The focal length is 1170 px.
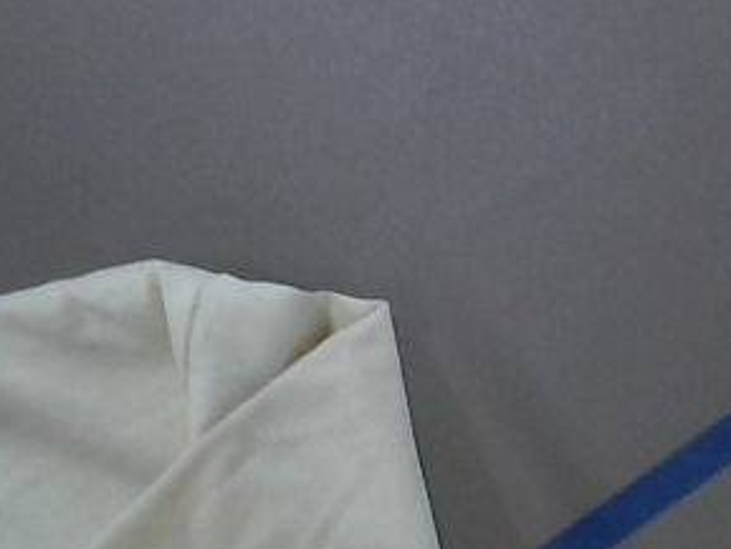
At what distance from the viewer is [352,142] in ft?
0.997

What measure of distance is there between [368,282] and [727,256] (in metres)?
0.090

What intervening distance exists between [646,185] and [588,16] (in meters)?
0.048

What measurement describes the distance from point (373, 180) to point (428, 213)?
0.056 ft

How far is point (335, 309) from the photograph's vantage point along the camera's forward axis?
289 millimetres

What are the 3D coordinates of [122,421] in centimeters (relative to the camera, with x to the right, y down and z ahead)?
(-5.9, 3.6, 29.3)

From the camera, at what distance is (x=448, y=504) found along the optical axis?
283 millimetres

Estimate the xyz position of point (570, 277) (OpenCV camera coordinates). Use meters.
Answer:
(0.051, 0.001, 0.288)

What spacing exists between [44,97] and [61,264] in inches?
1.82

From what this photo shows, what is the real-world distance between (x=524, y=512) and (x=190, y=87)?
5.52 inches

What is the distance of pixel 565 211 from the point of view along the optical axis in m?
0.292

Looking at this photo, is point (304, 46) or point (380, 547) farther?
point (304, 46)

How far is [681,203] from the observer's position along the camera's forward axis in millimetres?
287

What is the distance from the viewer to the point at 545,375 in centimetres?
28.5

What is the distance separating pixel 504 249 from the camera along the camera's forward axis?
29.2 cm

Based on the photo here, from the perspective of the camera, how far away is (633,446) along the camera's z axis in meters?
0.278

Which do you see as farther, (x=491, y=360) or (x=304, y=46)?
(x=304, y=46)

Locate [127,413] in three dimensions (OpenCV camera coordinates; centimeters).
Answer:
(-5.8, 3.4, 29.3)

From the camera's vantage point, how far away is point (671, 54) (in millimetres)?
294

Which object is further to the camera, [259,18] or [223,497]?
[259,18]

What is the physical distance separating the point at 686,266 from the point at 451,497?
8.1 centimetres
